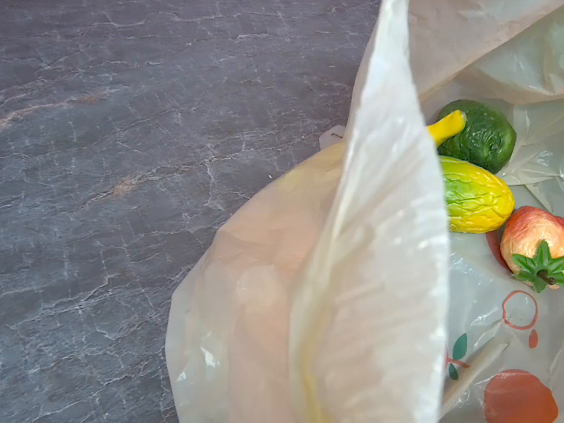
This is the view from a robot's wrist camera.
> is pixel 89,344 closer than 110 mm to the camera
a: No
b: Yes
a
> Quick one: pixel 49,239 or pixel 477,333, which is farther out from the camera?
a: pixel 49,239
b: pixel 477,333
a
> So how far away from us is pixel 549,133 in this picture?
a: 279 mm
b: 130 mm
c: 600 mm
a
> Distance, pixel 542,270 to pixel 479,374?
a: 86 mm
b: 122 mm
a
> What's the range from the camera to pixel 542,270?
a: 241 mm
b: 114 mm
a
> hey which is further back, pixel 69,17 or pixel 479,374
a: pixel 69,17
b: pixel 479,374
a
